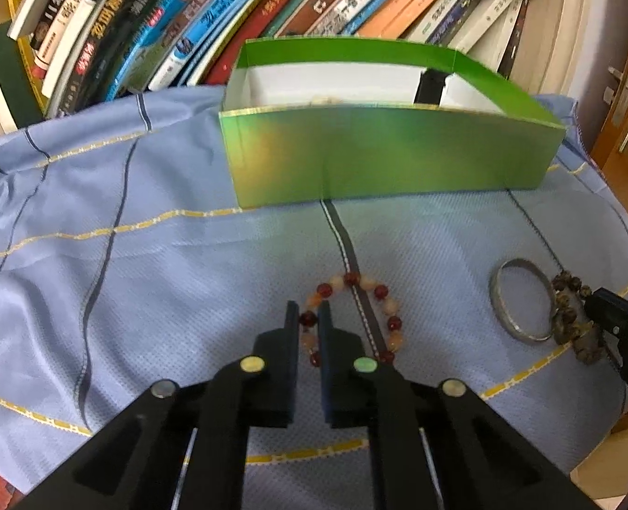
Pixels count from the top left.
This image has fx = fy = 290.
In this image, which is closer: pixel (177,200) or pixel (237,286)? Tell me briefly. Of pixel (177,200) and pixel (237,286), nearest the camera position is pixel (237,286).
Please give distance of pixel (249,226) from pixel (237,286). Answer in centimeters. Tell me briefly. In the real scene, pixel (249,226) and pixel (237,286) are separated by 4.5 cm, point to point.
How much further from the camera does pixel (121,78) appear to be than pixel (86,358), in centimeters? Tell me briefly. Compared with pixel (86,358), pixel (121,78) is farther from the lens by 10.7 cm.
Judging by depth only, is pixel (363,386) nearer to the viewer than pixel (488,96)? Yes
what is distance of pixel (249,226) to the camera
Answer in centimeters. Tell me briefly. From the viewpoint of this photo, pixel (249,226) is 18.4 cm away.
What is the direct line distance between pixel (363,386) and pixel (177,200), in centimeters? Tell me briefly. Between pixel (363,386) and pixel (177,200), the distance is 18.8 cm.
